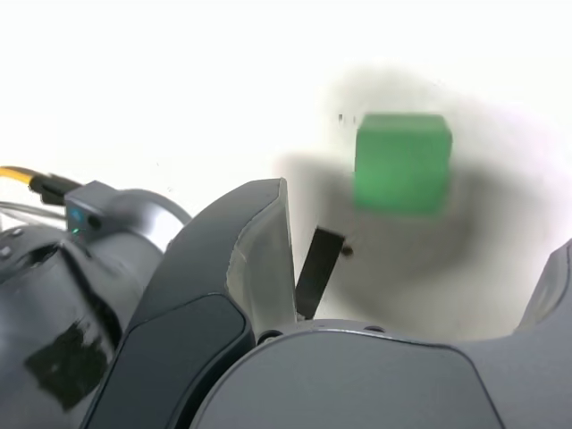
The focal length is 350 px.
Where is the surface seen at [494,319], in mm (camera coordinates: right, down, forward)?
(135, 67, 220)

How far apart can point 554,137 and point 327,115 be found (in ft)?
0.36

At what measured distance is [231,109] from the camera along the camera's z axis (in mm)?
208

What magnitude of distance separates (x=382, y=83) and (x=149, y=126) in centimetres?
14.9

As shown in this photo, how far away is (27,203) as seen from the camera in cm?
29.9

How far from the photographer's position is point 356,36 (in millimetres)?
172

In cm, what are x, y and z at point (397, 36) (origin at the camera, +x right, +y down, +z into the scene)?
(5.5, -8.6, 16.7)

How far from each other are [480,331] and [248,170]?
0.18 metres

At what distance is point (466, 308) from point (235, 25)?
8.64 inches

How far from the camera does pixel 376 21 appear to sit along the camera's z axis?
0.17 metres

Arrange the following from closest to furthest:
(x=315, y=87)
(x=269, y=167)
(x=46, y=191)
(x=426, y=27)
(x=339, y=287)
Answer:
(x=426, y=27), (x=315, y=87), (x=269, y=167), (x=339, y=287), (x=46, y=191)

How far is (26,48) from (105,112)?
65 millimetres

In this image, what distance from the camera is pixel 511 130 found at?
17.1cm

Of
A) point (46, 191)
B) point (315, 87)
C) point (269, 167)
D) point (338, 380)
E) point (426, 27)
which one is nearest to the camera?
point (338, 380)

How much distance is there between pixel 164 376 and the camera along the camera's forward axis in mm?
61

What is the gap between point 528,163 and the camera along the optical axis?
17.5 cm

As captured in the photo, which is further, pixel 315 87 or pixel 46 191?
pixel 46 191

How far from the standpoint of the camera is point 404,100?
179 millimetres

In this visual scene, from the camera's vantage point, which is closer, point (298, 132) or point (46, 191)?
point (298, 132)

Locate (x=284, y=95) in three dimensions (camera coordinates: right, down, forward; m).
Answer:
(0.001, -0.067, 0.195)

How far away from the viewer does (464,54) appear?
0.16 m

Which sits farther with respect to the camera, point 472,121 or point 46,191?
point 46,191

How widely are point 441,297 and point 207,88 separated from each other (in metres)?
0.20
